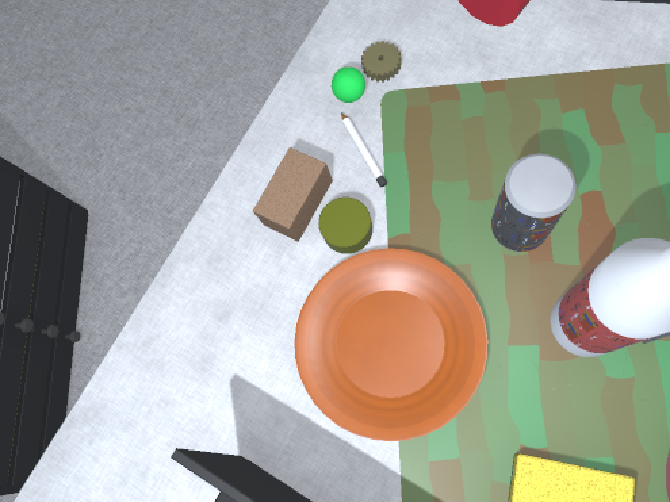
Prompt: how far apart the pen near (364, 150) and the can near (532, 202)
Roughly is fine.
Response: Just about 24 cm.

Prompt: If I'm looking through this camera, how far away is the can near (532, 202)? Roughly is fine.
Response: It's about 53 cm away.

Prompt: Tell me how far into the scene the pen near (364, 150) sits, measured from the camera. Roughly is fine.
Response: Close to 69 cm.

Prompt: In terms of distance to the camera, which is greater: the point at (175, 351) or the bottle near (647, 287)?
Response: The farther one is the point at (175, 351).

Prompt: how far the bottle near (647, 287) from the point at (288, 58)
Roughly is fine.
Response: ~126 cm

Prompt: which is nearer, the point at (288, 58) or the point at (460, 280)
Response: Should be the point at (460, 280).

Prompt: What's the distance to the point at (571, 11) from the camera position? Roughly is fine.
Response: 72 cm from the camera.

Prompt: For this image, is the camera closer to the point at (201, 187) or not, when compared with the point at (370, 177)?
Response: no

